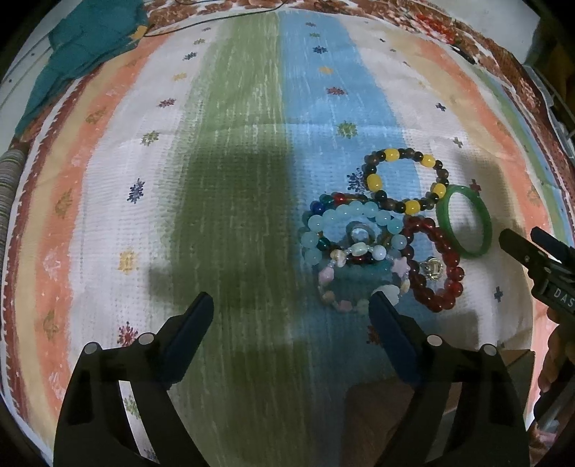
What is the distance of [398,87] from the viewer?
0.689 feet

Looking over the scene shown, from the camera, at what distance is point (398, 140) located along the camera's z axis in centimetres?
18.1

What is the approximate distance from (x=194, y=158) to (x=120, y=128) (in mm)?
128

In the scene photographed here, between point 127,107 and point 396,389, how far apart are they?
1.304 feet

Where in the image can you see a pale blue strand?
[354,219]

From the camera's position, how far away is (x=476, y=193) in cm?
17.1

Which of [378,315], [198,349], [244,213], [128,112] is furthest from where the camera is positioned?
[128,112]

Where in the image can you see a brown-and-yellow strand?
(403, 180)

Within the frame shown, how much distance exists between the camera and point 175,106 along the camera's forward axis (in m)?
0.182

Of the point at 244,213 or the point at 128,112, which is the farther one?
the point at 128,112

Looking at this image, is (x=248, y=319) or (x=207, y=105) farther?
(x=207, y=105)

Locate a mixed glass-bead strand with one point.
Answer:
(325, 201)

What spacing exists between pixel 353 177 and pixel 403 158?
58 mm

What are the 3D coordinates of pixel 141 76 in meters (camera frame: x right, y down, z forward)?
(-0.224, -0.239, 0.204)

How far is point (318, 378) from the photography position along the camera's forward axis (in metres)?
0.123

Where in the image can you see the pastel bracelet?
[359, 287]

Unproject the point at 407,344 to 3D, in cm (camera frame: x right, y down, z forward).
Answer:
(4.3, 4.0, 6.7)

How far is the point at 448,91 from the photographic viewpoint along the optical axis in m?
0.228

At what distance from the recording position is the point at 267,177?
0.164 m

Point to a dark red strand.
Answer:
(437, 269)

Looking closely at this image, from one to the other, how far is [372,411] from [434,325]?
81mm

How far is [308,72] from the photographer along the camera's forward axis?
0.208 metres
